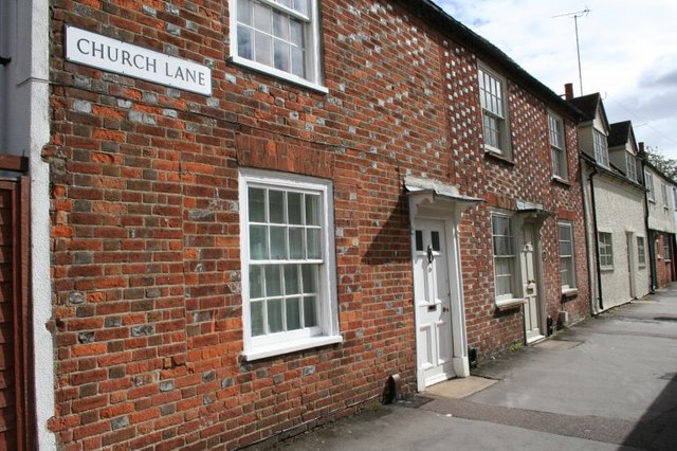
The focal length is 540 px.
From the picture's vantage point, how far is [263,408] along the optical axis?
16.5ft

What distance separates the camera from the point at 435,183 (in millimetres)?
8008

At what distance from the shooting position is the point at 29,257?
11.8ft

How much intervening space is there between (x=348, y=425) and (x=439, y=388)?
6.98 ft

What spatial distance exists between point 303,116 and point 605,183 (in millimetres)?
14754

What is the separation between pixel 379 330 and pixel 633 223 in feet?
59.2

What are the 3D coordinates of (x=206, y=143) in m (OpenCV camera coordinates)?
(-1.16, -0.72, 4.76)

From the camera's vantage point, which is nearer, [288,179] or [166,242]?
[166,242]

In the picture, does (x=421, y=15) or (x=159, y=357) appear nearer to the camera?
(x=159, y=357)

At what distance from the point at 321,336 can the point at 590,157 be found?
14383mm

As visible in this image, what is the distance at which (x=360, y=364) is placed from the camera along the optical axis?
623 centimetres

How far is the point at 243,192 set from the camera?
506cm

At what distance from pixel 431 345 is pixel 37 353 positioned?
5.41 metres

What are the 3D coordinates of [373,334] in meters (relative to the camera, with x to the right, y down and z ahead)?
(0.42, 1.30, 6.46)

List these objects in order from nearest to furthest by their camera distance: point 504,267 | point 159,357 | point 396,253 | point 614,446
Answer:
point 159,357
point 614,446
point 396,253
point 504,267

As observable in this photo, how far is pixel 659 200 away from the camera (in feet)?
90.3

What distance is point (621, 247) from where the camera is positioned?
18.8 meters

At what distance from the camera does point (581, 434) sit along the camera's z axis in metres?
5.49

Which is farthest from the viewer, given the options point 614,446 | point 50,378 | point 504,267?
point 504,267

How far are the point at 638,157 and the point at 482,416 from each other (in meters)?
22.5

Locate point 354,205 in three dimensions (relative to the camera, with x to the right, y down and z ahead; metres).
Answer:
(0.19, -0.23, 6.33)

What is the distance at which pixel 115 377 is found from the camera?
156 inches

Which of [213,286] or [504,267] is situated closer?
[213,286]
